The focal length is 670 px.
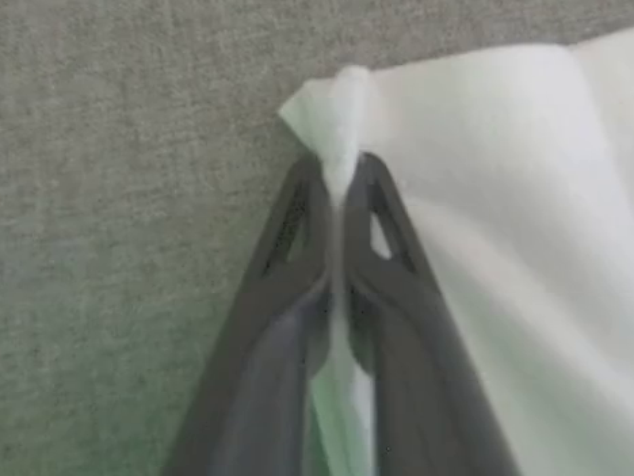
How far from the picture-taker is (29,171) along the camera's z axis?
9.4cm

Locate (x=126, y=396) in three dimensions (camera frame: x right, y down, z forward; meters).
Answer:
(-0.025, 0.021, 0.092)

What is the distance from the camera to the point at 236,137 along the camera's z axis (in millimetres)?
96

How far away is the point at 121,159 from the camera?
0.10 meters

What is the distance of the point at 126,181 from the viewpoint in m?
0.09

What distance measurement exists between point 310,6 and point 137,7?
0.087 ft

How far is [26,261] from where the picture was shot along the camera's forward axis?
0.09 meters

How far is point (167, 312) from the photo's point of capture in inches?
3.65

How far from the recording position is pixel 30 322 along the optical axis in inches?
3.65

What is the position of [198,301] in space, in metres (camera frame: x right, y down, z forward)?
(-0.016, 0.008, 0.092)

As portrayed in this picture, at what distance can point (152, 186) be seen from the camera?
9.4 centimetres

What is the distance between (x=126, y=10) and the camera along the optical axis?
0.10 meters

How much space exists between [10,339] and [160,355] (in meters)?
0.02

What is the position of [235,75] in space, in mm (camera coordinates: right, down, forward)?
(-12, -24, 97)
